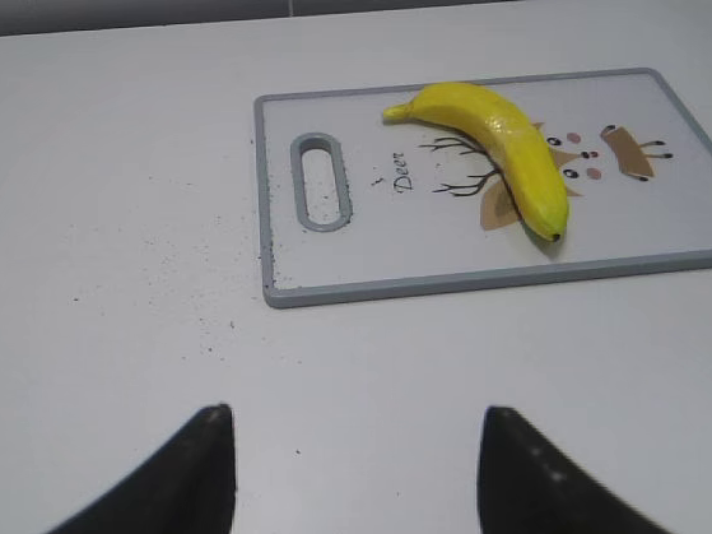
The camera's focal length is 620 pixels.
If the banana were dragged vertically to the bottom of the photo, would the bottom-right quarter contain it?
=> yes
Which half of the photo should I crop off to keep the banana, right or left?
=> left
